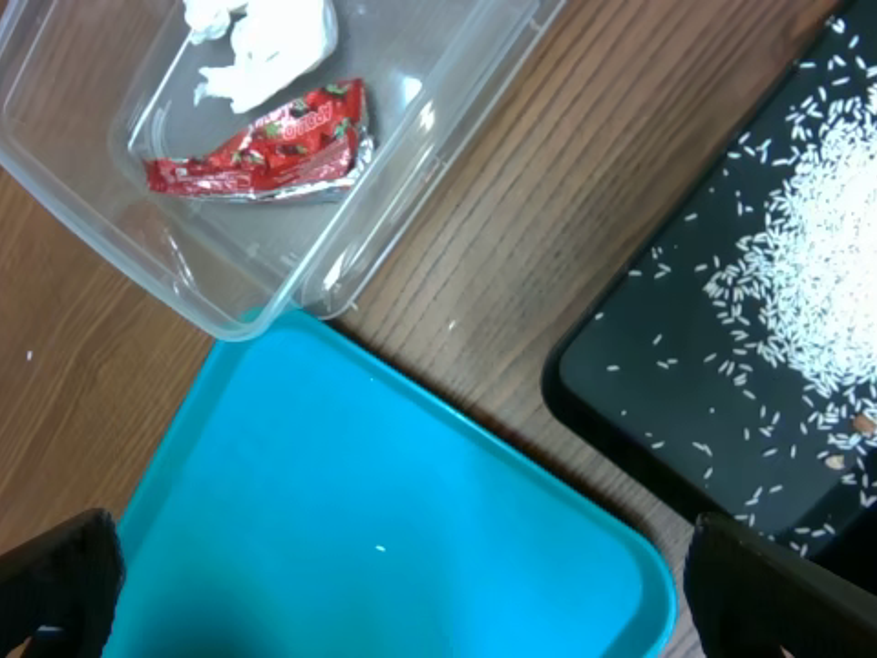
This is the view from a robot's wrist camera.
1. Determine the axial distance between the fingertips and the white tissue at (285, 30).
Approx. 27.2 cm
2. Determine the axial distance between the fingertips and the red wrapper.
Approx. 26.4 cm
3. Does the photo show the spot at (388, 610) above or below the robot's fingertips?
Below
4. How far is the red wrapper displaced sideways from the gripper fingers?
Left by 5.8 cm
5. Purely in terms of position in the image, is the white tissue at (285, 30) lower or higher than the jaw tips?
Higher
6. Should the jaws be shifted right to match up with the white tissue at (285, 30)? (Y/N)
N
